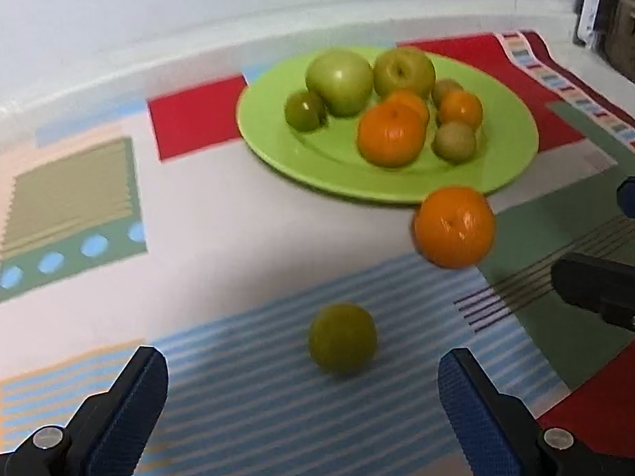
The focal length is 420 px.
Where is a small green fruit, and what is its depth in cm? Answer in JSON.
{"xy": [343, 331], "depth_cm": 16.1}
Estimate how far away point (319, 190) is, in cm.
25.5
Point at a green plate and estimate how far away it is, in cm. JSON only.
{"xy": [325, 159], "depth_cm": 25.6}
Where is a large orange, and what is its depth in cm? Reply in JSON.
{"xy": [454, 222], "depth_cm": 18.7}
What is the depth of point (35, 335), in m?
0.19
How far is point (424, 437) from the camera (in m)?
0.15
